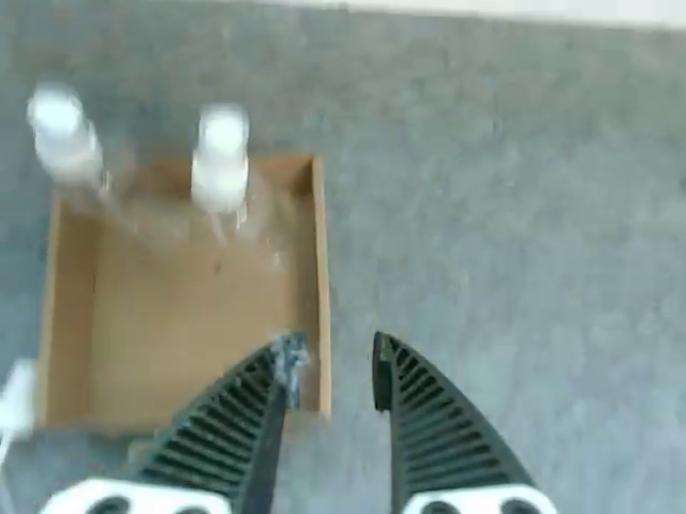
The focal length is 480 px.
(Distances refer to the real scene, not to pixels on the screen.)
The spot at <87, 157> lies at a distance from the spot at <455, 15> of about 28 cm.
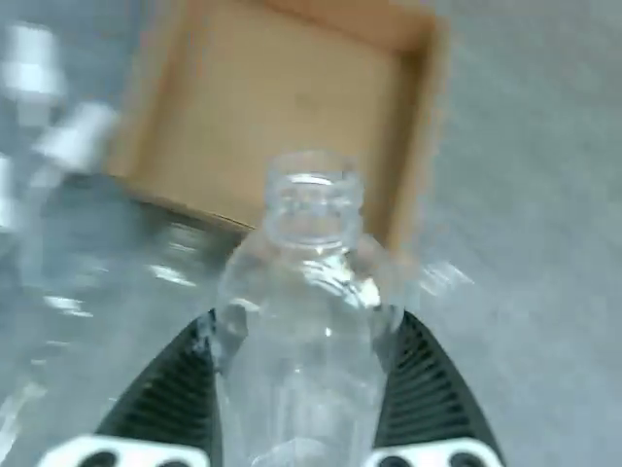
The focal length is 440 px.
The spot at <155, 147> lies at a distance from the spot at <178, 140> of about 2 cm.
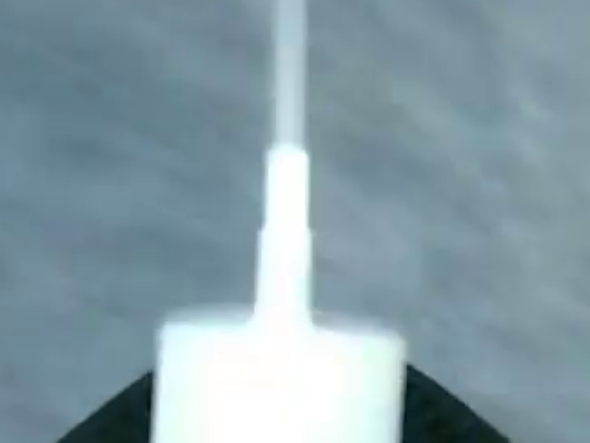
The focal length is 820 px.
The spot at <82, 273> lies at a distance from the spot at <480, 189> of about 8 cm.
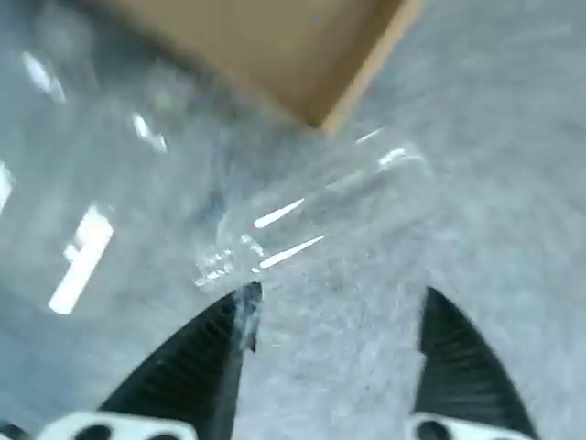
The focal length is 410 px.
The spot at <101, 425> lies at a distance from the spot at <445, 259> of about 19 cm.
